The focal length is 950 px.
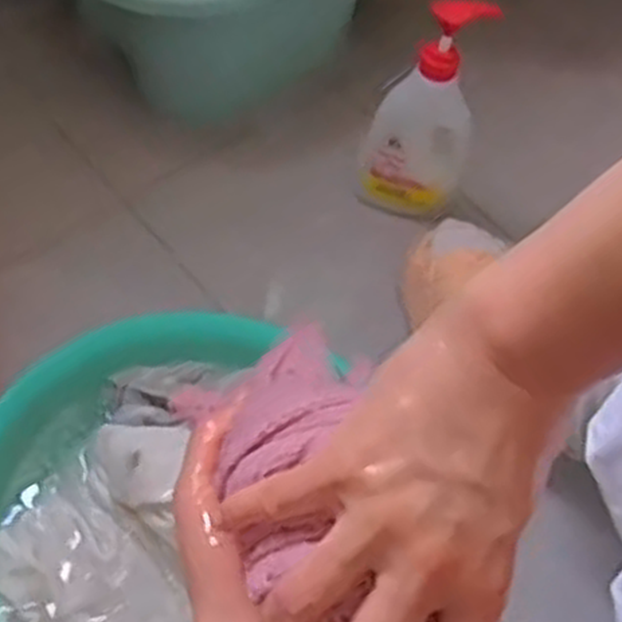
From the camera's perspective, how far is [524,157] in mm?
1134

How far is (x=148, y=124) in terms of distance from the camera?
1041 millimetres

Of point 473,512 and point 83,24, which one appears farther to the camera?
point 83,24

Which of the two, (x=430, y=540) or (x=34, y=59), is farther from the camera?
(x=34, y=59)

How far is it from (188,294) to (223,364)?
0.607ft

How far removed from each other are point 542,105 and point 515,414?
0.88m

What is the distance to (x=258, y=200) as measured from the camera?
97.0cm

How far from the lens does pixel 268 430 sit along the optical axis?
0.40 m

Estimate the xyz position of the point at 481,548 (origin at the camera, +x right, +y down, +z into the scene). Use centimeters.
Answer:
(5.9, 8.3, 33.8)

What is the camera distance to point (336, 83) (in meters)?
1.10

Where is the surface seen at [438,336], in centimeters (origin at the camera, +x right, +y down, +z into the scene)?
(4.5, 0.9, 34.1)

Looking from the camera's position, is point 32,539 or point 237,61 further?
point 237,61

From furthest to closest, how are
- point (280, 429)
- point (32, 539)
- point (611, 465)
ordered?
point (32, 539), point (611, 465), point (280, 429)

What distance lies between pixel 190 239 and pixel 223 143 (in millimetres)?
159

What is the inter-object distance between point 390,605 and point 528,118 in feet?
2.94

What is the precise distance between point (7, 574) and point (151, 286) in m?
0.35

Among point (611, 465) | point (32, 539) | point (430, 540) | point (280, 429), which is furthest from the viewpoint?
point (32, 539)

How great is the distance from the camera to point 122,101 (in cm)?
107.5

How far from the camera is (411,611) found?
0.34 metres

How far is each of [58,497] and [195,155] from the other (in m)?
0.42

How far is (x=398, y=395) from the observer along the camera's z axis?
1.121ft

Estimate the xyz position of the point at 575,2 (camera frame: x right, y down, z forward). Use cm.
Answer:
(33.2, -38.9, 120.0)

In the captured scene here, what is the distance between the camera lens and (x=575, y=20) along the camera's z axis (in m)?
1.18
